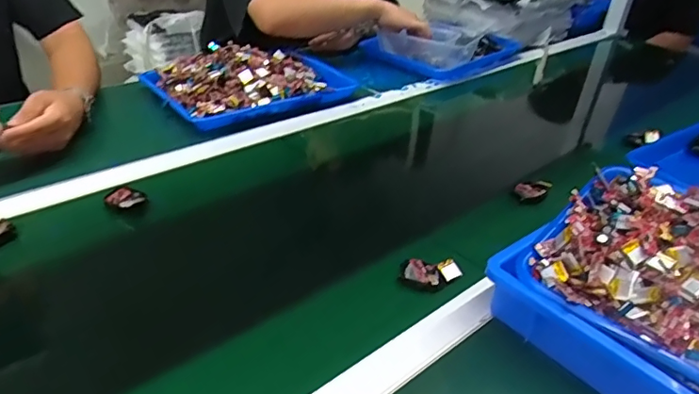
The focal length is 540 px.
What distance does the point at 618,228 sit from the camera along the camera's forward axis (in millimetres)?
532

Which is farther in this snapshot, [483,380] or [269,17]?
[269,17]

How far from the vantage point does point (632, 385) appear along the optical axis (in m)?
0.435

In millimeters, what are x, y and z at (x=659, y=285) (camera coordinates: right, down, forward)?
(275, 78, 477)

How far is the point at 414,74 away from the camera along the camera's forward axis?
1116 millimetres

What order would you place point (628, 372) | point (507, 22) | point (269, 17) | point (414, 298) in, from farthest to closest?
point (507, 22)
point (269, 17)
point (414, 298)
point (628, 372)

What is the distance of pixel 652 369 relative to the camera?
0.419 meters

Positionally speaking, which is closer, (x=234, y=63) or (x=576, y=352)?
(x=576, y=352)

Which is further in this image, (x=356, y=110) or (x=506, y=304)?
(x=356, y=110)

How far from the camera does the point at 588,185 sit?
0.595 m

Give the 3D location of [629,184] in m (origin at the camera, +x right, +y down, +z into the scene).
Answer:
(0.314, -0.014, 0.602)

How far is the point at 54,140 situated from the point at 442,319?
1.784 feet

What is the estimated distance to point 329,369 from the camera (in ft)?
1.995

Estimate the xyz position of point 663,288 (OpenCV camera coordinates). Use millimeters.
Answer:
(278, 81, 476)

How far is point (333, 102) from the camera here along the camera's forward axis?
965 millimetres

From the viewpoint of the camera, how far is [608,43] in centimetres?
151.1

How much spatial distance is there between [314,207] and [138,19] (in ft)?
4.385

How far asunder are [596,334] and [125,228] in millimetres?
524

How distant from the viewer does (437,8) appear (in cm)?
136.9

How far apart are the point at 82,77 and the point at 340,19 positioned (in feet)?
1.548

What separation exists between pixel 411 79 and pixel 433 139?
148.7 centimetres

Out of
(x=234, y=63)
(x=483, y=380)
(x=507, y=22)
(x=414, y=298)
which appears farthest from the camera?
(x=507, y=22)

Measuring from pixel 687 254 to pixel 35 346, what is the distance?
1082 mm
